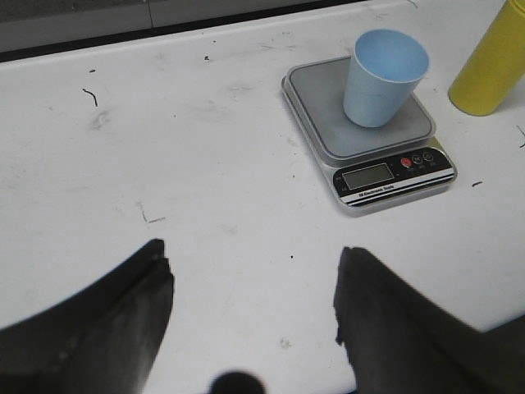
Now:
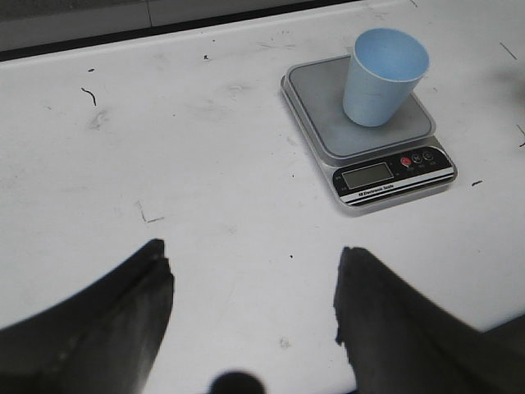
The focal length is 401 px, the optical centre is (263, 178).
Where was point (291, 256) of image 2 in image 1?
[292, 256]
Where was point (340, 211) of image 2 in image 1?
[340, 211]
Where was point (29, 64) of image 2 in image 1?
[30, 65]
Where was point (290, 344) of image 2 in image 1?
[291, 344]
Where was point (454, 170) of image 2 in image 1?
[454, 171]
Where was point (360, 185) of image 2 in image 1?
[360, 185]
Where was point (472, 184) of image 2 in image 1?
[473, 185]
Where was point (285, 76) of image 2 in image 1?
[286, 77]
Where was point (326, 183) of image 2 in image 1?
[326, 184]
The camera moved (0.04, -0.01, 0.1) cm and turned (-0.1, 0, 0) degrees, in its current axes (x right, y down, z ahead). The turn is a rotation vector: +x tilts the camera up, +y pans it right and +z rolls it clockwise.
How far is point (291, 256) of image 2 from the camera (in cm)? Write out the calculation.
Same point in image 1: (292, 256)
Lens distortion: small
Without the rotation = (292, 256) rotated by (0.1, 0, 0) degrees = (292, 255)
Shift in x = 292 − 291 = 1 px, too small to triangulate
Estimated depth ≈ 40.2 cm
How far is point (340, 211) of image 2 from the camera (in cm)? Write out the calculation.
Same point in image 1: (340, 211)
Lens distortion: small
Without the rotation = (340, 211) rotated by (0.1, 0, 0) degrees = (340, 210)
Shift in y = 210 − 211 = -1 px, too small to triangulate
Estimated depth ≈ 43.3 cm
